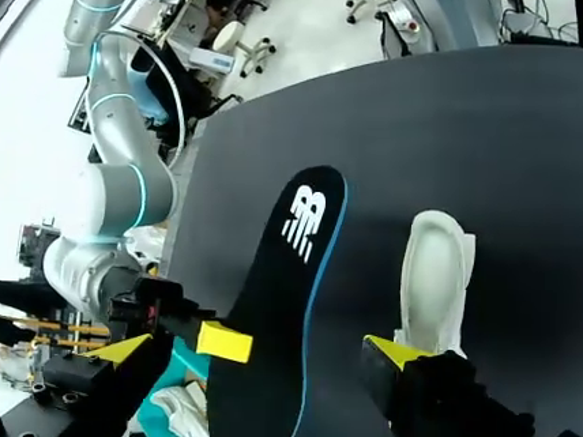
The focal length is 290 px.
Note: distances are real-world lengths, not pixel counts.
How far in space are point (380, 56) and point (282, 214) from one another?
1.679 metres

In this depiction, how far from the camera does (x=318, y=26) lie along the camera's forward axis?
193.9 cm

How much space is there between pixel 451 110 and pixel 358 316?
1.215 ft

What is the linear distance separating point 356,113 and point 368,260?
11.23 inches

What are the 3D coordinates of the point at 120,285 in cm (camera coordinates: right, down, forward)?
(-17.7, 6.9, 25.6)

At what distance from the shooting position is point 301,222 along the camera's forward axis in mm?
217

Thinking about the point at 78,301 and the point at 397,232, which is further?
the point at 397,232

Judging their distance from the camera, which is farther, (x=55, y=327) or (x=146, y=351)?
(x=55, y=327)

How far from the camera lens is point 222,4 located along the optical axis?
8.892ft

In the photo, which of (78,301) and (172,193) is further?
(172,193)

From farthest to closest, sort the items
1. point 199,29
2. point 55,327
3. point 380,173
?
point 199,29, point 55,327, point 380,173

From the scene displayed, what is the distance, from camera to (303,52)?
196.9 centimetres

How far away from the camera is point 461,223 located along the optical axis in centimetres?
36.3

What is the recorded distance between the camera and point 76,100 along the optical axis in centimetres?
214.9

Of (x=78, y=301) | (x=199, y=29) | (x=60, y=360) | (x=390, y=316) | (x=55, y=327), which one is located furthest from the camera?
(x=199, y=29)

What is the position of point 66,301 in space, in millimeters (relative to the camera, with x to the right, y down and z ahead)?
(-1926, 706, 1844)

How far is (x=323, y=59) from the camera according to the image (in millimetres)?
1803

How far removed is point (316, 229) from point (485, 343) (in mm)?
304

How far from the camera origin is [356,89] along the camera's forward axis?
0.546 metres

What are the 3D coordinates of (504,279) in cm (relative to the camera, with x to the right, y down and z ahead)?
(28.9, 7.6, 30.2)

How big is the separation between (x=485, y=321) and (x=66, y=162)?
3138 mm

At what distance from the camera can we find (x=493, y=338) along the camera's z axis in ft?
0.948

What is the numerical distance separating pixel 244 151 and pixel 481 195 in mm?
575
